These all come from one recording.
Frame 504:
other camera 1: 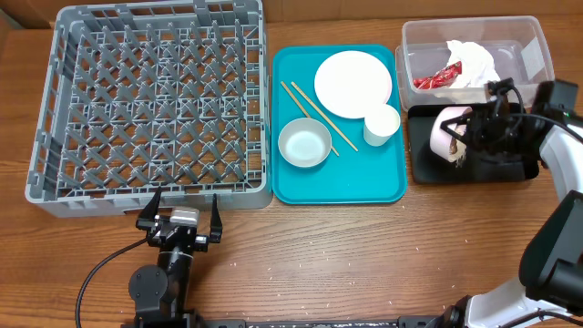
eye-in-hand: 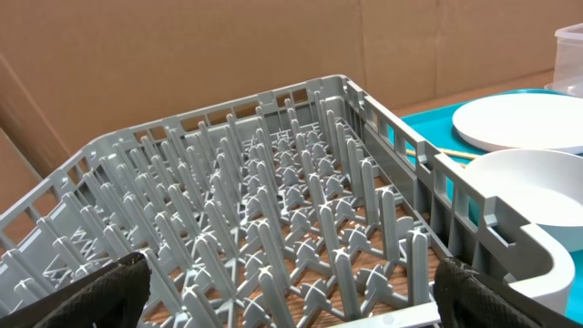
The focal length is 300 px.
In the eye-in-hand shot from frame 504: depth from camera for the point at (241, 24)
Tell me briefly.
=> Roughly 519 mm from the viewpoint.
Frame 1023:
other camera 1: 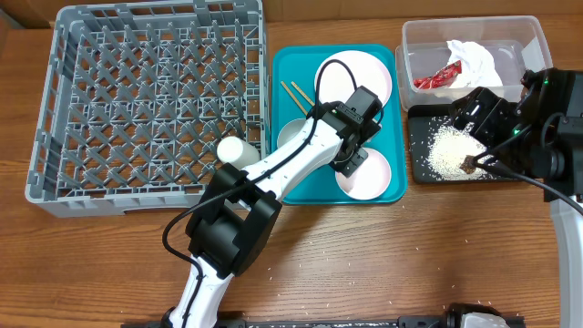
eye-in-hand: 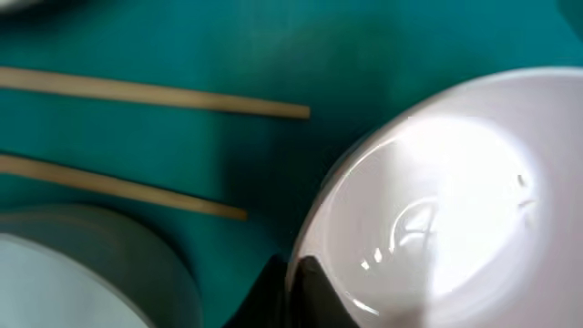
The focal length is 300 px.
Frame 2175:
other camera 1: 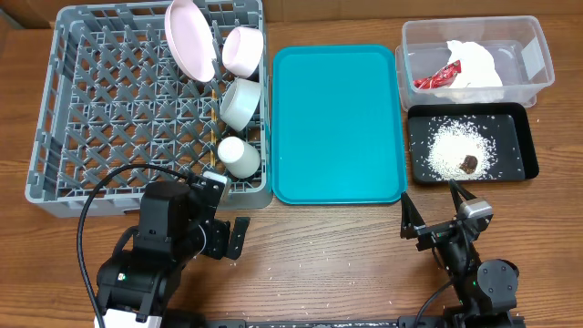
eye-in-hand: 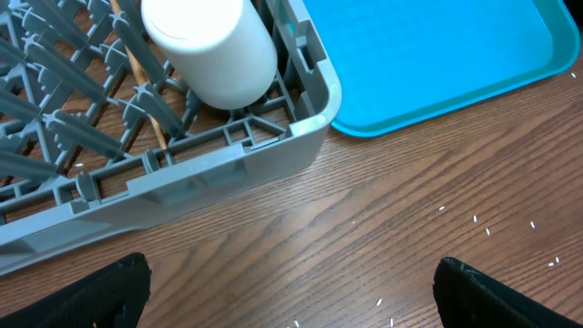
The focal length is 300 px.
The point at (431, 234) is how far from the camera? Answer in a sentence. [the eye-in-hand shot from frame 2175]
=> The camera is 276 mm from the point at (431, 234).
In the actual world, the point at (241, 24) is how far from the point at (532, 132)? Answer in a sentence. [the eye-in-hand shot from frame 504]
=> My estimate is 487 mm.
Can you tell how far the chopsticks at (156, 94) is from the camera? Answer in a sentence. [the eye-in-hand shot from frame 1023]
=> That's 108 mm.
